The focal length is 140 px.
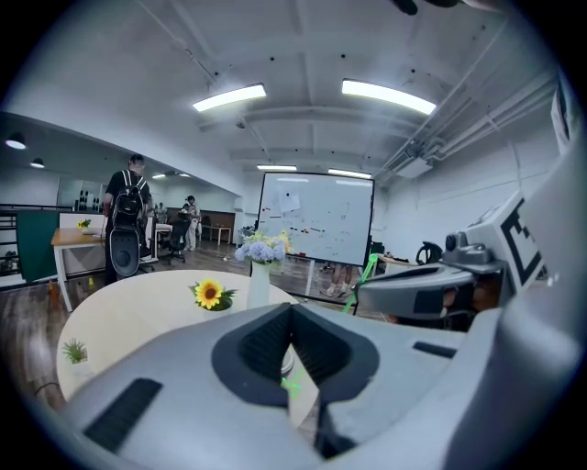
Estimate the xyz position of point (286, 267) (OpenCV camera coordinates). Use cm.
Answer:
(-16.3, 88.1, 364.8)

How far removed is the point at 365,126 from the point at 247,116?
2.441m

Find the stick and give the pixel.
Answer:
(366, 274)

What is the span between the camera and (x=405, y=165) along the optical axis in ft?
8.041

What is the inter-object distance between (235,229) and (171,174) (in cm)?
312.0

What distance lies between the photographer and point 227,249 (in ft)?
14.652

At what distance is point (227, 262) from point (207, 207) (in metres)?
2.725

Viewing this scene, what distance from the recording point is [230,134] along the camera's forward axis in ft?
9.732

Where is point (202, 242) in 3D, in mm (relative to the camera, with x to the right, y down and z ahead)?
(-3312, 290, 4535)

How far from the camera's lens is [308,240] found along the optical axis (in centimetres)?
138.3

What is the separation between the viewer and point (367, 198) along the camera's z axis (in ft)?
4.036

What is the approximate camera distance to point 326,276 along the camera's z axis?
317.8cm

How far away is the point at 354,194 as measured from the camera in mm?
1260

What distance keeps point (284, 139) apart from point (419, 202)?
3.875 meters

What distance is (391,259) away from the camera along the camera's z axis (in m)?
2.441

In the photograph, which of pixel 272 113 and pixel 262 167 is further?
pixel 262 167

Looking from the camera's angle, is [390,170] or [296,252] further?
[390,170]

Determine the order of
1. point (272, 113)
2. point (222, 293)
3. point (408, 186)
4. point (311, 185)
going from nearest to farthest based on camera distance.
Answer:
1. point (222, 293)
2. point (311, 185)
3. point (272, 113)
4. point (408, 186)
